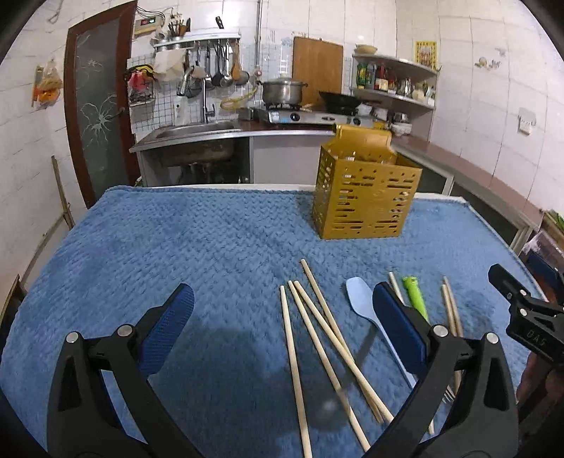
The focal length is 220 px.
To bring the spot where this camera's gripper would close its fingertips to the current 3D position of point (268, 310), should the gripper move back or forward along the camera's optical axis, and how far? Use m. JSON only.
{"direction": "forward", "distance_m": 0.096}

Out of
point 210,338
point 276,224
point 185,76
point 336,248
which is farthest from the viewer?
point 185,76

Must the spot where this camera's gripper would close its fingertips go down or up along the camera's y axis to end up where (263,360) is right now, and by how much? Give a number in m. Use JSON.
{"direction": "down", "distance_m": 0.095}

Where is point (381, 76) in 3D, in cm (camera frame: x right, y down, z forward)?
(80.4, -119.2, 131.0)

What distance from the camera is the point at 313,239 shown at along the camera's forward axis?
335mm

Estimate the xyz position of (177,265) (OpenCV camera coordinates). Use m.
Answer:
(-0.142, 0.056, 0.271)

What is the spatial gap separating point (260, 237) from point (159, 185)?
3.742ft

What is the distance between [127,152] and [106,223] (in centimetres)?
139.9

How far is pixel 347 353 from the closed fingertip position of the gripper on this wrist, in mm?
118

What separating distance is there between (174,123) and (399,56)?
6.913ft

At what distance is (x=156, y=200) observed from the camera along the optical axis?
411 millimetres

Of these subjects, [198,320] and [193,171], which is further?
[193,171]

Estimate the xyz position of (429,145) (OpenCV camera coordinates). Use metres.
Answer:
(1.085, -0.581, 1.253)

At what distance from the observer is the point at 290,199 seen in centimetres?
43.4

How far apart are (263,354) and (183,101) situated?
1.553 metres

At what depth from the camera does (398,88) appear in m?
1.320

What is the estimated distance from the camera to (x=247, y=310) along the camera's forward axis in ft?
0.740

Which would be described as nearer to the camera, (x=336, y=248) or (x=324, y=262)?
(x=324, y=262)

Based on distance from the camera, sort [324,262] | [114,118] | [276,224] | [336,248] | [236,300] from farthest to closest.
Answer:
[114,118], [276,224], [336,248], [324,262], [236,300]

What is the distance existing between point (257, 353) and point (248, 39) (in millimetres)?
1723

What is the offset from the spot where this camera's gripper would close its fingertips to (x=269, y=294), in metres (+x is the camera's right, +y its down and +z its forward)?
(-0.014, 0.047, 0.115)

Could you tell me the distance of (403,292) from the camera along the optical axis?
9.80 inches

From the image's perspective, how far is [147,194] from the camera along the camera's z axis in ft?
1.412

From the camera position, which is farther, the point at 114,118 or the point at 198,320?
the point at 114,118

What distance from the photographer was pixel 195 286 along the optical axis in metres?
0.246

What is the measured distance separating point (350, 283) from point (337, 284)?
18 mm

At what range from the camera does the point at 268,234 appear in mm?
332
